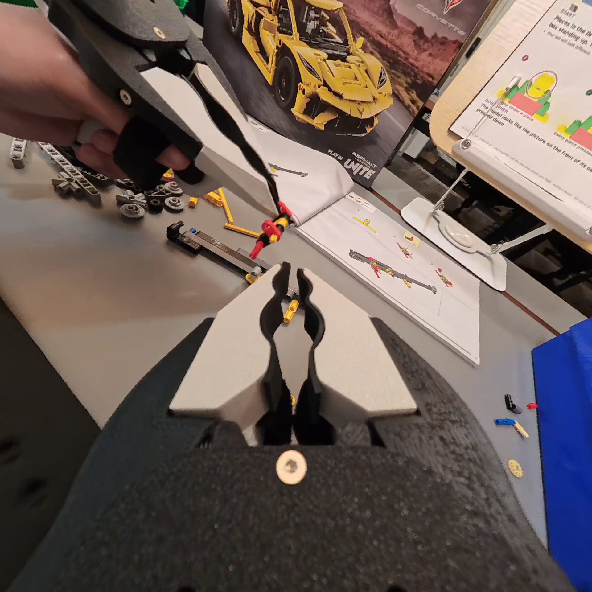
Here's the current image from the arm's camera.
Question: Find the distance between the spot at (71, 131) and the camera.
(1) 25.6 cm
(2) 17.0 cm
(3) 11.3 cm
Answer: (2) 17.0 cm

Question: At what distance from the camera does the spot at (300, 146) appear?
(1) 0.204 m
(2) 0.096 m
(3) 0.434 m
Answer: (3) 0.434 m

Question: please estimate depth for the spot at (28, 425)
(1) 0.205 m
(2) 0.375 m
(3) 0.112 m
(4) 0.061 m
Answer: (3) 0.112 m

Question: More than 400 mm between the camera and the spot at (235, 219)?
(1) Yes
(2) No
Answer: (2) No

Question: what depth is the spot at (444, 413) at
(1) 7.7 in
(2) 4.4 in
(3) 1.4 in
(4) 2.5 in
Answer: (4) 2.5 in

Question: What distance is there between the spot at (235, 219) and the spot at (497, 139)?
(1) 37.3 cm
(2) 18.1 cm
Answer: (1) 37.3 cm

